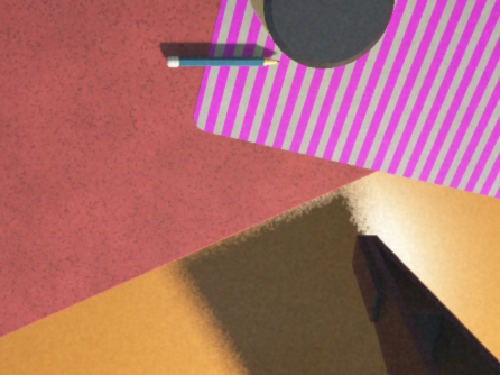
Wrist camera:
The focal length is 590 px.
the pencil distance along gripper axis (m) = 0.333
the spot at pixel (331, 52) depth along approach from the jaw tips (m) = 0.236
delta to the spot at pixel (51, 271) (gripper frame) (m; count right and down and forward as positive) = (-0.137, +0.255, +0.318)
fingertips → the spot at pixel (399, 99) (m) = 0.390
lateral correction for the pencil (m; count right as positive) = +0.013
